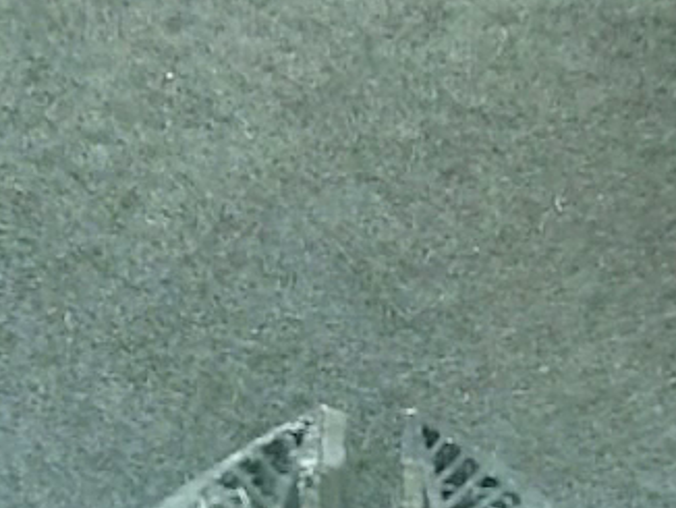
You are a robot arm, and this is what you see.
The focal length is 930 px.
(1) Could you work out the distance between pixel (152, 322) and pixel (88, 415) in cm? Digits only.
Solution: 1.8
(2) From where this photo was taken, how far away is pixel (34, 438) in cm? Digits only.
Solution: 14.9
(3) Along the viewing direction, how far away is pixel (550, 430) in cm? Digits only.
Solution: 13.9
(4) Distance from camera to pixel (36, 69): does it exceed 8 cm? Write 1 for yes and 0 for no.
Solution: 1
(5) How far into the scene is pixel (152, 322), counting from the camera in cm? Digits only.
Solution: 15.0
(6) Using depth, how far is pixel (191, 469) from pixel (550, 430) in cm? Digits only.
Solution: 5.6
(7) how far apart pixel (36, 69) and pixel (71, 428)
(Unit: cm) Digits only.
Solution: 5.9
